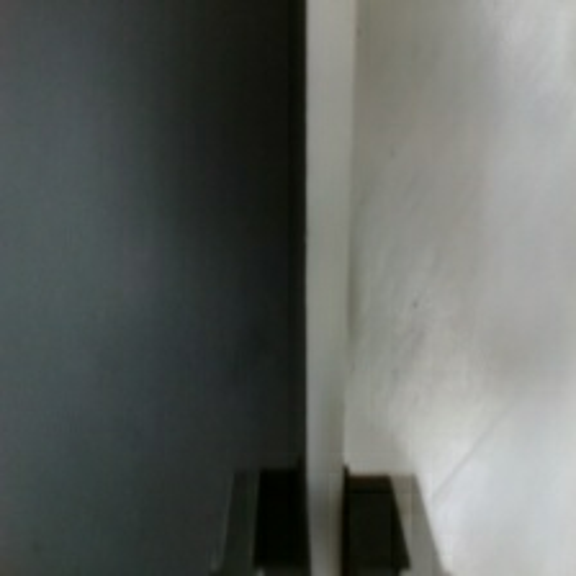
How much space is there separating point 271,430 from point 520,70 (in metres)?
0.078

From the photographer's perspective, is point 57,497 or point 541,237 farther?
point 57,497

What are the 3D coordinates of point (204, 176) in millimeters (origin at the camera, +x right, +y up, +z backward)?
(-22, 15, -100)

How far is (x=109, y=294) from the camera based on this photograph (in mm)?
109

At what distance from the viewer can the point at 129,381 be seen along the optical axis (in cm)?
11.5

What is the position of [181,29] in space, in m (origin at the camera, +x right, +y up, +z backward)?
(-0.025, 0.032, -0.092)

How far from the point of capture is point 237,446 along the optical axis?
0.387ft

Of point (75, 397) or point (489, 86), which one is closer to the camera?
point (489, 86)

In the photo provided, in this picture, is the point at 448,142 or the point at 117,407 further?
the point at 117,407

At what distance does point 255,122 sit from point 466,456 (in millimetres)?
69

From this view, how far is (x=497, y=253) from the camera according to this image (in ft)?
0.298

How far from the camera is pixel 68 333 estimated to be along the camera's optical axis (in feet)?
0.371

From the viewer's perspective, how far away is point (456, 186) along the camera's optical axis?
8.9 cm

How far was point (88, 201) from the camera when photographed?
104 mm

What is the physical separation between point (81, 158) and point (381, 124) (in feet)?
0.239

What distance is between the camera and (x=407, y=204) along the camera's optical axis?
0.090 metres

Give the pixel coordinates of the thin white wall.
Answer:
[327,258]

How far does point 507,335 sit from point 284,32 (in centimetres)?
6.5
